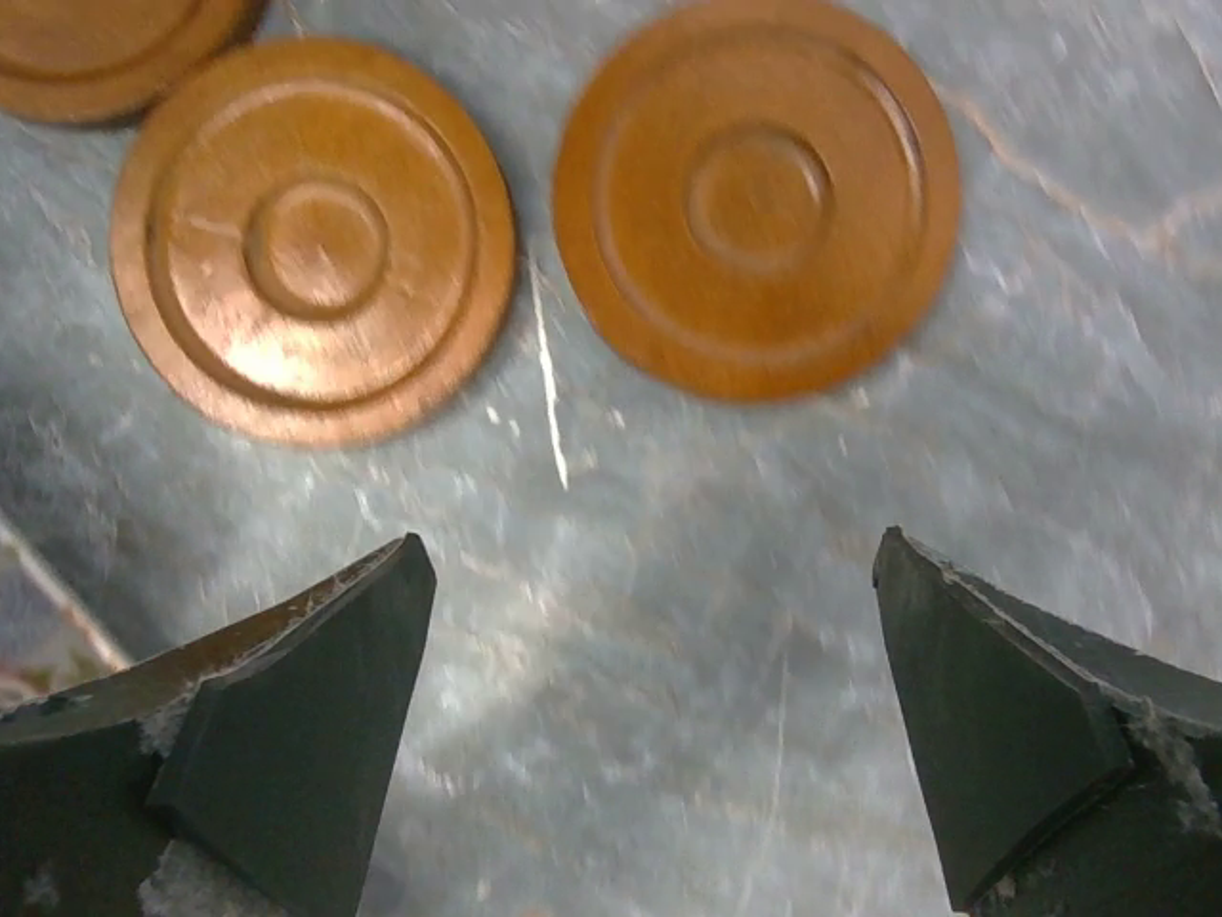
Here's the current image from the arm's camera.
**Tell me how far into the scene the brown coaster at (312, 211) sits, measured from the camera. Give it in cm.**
22.5 centimetres

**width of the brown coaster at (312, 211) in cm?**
10.8 centimetres

